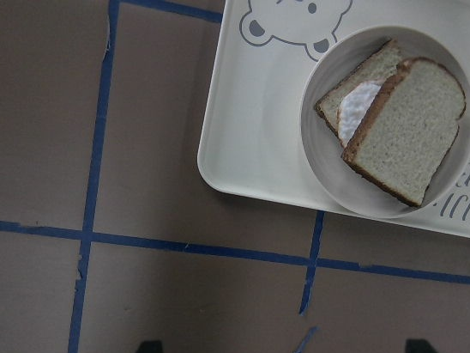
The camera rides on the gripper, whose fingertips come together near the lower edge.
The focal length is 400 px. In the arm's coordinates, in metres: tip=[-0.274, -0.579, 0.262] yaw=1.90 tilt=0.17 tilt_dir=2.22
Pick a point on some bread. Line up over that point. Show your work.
Bread: at (404, 136)
Where the gripper would land: (221, 248)
Offset right in the image: about 0.180 m
Offset up in the image: about 0.112 m
Image right, in the arm's axes = (cos(yaw), sin(yaw)) = (cos(1.90), sin(1.90)) = (-0.323, 0.946)
Image up, in the arm's axes = (-sin(yaw), cos(yaw)) = (-0.946, -0.323)
Move = offset right * image right + offset up * image up = 0.180 * (-0.323, 0.946) + 0.112 * (-0.946, -0.323) = (-0.164, 0.134) m
New position = tip + move = (-0.274, -0.579) + (-0.164, 0.134) = (-0.438, -0.445) m
Distance to move = sqrt((-0.164)^2 + 0.134^2) = 0.212 m
Lined up before the move (within 0.02 m)? 0.212 >= 0.02, so no
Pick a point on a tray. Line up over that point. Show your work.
Tray: at (273, 42)
Where the gripper would land: (221, 248)
Offset right in the image: about 0.057 m
Offset up in the image: about 0.213 m
Image right, in the arm's axes = (cos(yaw), sin(yaw)) = (cos(1.90), sin(1.90)) = (-0.323, 0.946)
Image up, in the arm's axes = (-sin(yaw), cos(yaw)) = (-0.946, -0.323)
Move = offset right * image right + offset up * image up = 0.057 * (-0.323, 0.946) + 0.213 * (-0.946, -0.323) = (-0.220, -0.015) m
New position = tip + move = (-0.274, -0.579) + (-0.220, -0.015) = (-0.494, -0.594) m
Distance to move = sqrt((-0.220)^2 + (-0.015)^2) = 0.221 m
Lined up before the move (within 0.02 m)? 0.221 >= 0.02, so no
